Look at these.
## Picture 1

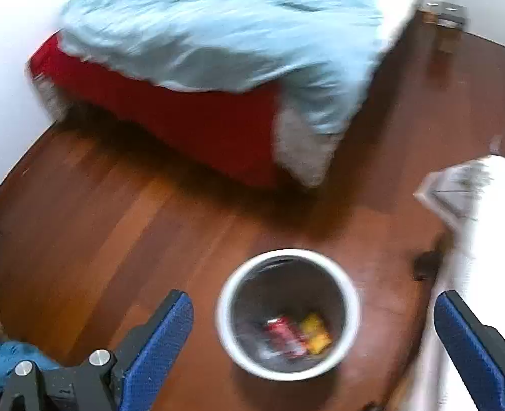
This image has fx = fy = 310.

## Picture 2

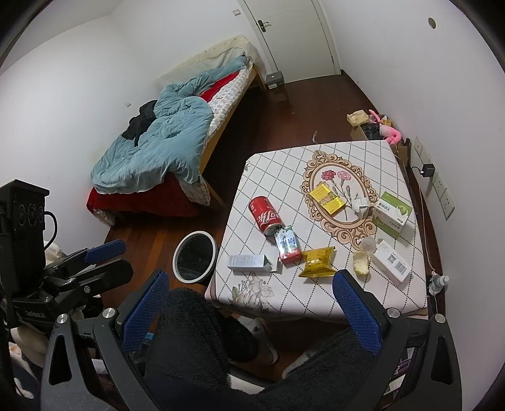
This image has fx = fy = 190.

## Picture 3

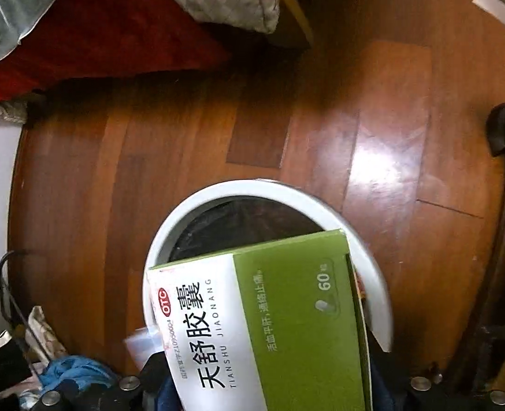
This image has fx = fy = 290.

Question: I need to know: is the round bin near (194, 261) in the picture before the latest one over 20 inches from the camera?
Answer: yes

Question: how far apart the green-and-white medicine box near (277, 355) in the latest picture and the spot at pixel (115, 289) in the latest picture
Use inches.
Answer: 30.0

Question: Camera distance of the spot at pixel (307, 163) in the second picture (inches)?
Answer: 24.8

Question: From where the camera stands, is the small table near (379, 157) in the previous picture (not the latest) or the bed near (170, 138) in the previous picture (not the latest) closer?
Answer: small table

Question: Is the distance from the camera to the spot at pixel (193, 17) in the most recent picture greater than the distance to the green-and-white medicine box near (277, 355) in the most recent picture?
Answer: yes

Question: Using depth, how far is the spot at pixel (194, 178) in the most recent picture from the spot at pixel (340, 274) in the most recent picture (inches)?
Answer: 21.5

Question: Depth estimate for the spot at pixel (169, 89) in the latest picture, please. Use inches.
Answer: 26.0

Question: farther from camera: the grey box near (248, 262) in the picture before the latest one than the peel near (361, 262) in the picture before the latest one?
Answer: yes

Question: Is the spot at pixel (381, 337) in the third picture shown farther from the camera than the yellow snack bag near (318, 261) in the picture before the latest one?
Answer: no

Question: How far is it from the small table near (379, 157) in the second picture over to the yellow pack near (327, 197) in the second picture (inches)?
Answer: 9.9

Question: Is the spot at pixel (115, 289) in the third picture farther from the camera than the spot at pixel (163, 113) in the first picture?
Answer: no

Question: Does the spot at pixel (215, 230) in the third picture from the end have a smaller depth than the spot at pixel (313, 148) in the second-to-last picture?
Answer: no

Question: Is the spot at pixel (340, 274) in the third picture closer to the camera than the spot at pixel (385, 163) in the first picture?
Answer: yes

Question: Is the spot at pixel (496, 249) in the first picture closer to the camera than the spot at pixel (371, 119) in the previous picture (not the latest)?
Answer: yes

